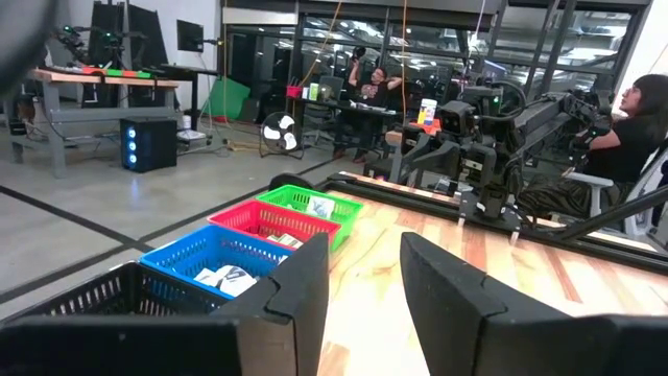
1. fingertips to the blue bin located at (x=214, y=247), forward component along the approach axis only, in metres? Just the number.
0.283
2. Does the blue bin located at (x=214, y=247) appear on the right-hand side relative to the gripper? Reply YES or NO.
NO
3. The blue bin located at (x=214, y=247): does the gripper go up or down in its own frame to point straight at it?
down
